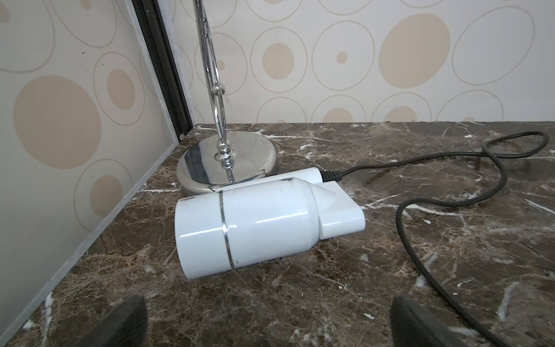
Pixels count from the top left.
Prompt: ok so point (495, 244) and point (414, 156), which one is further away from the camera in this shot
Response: point (414, 156)

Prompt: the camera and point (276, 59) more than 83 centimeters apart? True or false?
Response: False.

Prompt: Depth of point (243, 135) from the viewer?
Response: Looks like 38.7 centimeters.

